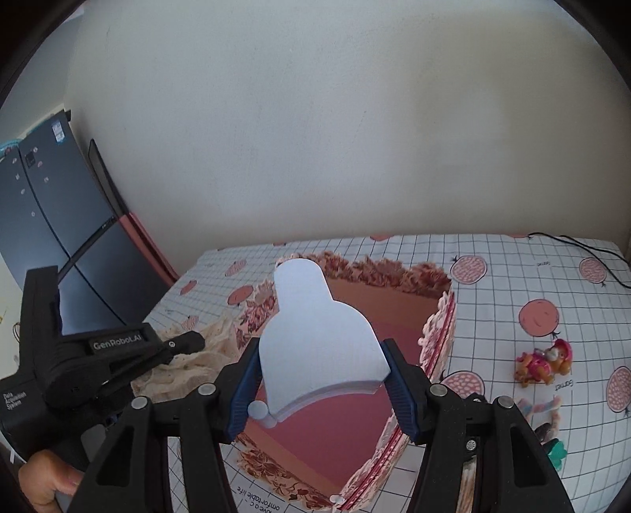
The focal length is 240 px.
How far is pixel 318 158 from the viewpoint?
0.49 m

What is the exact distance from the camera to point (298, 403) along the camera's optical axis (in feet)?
0.29

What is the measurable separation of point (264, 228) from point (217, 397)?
718 mm

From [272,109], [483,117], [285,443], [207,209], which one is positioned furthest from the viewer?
[207,209]

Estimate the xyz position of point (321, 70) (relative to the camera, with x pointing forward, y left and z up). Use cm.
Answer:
(34.1, -0.4, 40.5)

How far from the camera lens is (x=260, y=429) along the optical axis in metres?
0.26

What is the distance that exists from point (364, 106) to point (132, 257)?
153.9 centimetres

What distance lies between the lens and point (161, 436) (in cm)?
6.0

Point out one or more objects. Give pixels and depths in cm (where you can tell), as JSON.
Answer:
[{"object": "flat pale-blue board", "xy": [316, 336], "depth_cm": 10.7}, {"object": "pastel twisted strip", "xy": [540, 407]}, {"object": "box", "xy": [347, 434], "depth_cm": 23.7}, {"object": "dark fridge", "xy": [51, 221]}]

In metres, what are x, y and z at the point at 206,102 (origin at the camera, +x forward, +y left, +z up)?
(0.485, 0.310, 0.488)

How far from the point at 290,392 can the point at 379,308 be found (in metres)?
0.24

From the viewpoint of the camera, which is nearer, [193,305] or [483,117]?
[483,117]

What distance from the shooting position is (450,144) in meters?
0.35

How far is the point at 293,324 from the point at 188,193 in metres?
0.92

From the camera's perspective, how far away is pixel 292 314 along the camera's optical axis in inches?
4.68

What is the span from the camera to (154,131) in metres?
0.64

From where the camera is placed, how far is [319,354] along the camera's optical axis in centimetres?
10.0

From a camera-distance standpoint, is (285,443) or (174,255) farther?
(174,255)
